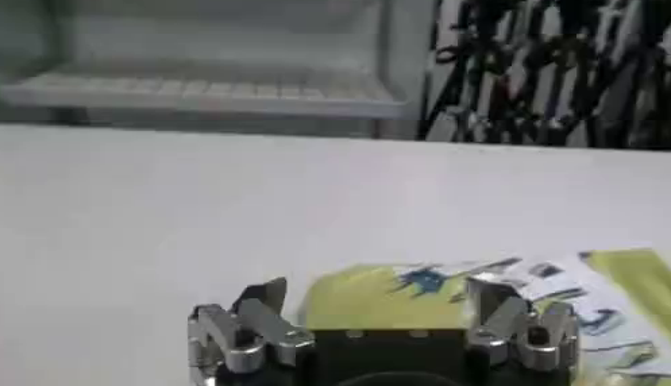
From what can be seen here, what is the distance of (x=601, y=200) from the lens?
0.504 meters

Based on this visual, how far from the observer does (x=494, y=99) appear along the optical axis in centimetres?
111.8

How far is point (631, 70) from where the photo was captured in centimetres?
135.6

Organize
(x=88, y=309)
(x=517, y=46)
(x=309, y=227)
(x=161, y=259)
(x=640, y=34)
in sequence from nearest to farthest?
(x=88, y=309) → (x=161, y=259) → (x=309, y=227) → (x=517, y=46) → (x=640, y=34)

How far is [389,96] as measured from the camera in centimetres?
116.3

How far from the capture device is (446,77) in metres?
1.430

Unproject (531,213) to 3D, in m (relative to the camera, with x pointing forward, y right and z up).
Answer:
(0.459, 0.205, -0.022)

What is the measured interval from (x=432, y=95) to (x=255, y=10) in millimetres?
629

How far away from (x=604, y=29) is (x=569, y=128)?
14.20 inches

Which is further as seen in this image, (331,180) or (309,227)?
(331,180)

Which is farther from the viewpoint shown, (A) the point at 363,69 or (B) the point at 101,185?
(A) the point at 363,69

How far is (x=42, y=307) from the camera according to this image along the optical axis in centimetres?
29.2

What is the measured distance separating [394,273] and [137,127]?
1268mm

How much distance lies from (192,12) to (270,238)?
3.705 feet

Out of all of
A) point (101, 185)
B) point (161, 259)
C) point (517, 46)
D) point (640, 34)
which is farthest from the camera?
point (640, 34)

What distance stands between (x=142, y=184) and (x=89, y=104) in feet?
2.274

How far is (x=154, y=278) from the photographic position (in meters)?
0.326

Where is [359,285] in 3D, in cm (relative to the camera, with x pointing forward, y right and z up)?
(32.4, 1.8, -6.6)

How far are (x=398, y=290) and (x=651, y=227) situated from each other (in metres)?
0.316

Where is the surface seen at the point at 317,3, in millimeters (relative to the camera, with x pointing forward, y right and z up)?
(1315, -51, 567)

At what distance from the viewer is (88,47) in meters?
1.303

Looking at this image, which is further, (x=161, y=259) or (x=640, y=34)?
(x=640, y=34)

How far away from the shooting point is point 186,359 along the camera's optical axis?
0.260 metres
